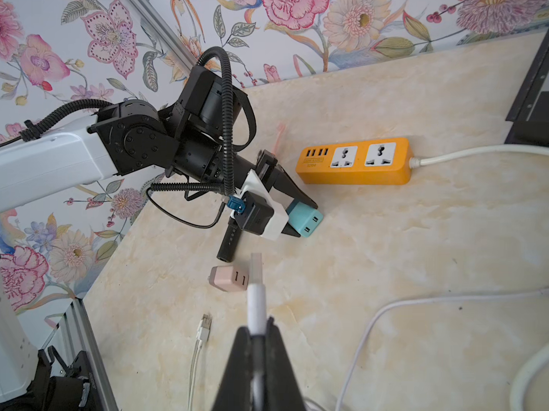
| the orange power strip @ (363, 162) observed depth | 34.6cm |
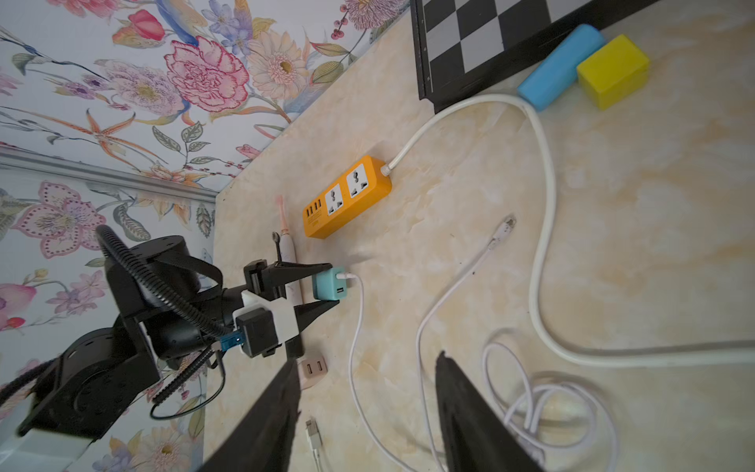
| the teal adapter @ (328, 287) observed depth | 33.9cm |
